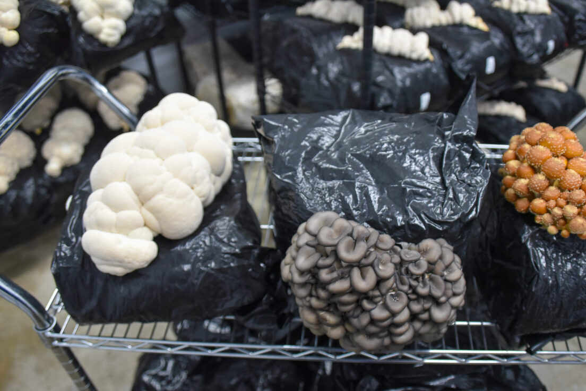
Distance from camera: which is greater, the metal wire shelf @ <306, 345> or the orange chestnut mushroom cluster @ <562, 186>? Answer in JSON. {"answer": "metal wire shelf"}
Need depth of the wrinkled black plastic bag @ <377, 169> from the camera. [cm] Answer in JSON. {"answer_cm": 84.3}
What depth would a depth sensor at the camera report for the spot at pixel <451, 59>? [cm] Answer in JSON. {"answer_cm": 129.1}
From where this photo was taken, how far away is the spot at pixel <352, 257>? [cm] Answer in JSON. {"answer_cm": 70.1}
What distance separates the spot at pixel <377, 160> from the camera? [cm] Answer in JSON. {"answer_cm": 84.8}
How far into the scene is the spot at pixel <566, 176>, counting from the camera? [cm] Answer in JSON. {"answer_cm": 79.2}
